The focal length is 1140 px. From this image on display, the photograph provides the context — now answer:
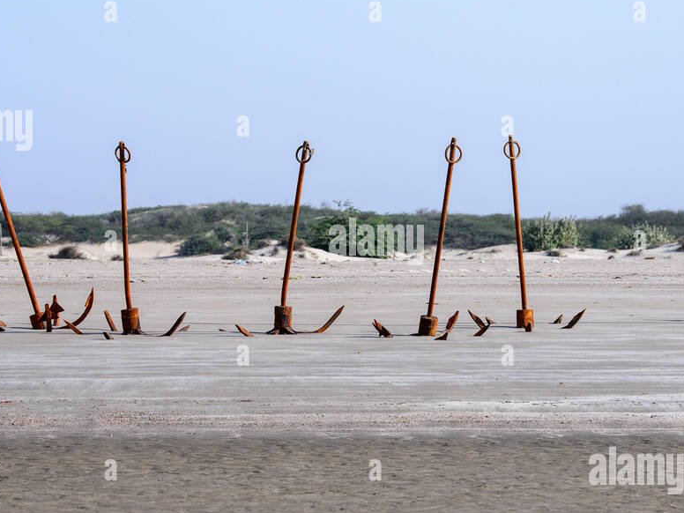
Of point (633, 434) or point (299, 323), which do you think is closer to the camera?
point (633, 434)

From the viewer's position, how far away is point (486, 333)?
14.6 meters

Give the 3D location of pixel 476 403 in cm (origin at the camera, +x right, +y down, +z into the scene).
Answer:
(102, 112, 865)

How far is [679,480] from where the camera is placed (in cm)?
578

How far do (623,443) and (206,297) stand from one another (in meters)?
17.4

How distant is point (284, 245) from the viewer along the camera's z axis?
4470 centimetres

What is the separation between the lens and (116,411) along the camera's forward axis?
27.4ft

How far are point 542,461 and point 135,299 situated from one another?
17360mm

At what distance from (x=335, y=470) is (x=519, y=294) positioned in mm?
18068

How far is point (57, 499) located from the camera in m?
5.51

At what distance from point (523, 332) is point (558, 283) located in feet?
43.8

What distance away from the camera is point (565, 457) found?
647 centimetres

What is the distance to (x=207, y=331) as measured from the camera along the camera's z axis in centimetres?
1501

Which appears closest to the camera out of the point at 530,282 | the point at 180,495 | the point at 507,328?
the point at 180,495

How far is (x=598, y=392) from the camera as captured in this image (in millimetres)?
9130

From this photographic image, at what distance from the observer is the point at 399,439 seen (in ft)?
23.3

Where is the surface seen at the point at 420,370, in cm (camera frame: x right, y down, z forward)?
(74, 108, 1072)

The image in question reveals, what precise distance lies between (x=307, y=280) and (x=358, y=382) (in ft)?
63.1

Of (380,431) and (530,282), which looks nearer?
(380,431)

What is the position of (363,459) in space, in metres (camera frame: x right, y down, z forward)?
(0.12, 1.15, 6.45)

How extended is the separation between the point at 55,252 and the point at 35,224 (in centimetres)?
2065

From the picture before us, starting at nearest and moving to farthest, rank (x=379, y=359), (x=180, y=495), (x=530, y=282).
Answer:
(x=180, y=495)
(x=379, y=359)
(x=530, y=282)

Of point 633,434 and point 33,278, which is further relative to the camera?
point 33,278
